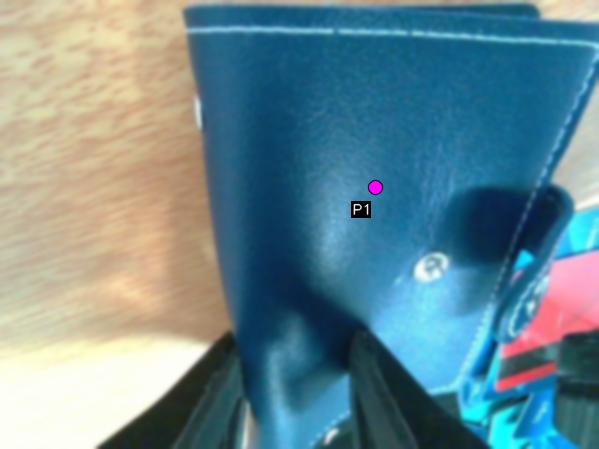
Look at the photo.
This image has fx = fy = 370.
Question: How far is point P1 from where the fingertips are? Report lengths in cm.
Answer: Straight-line range from the fingertips to point P1: 5.0 cm.

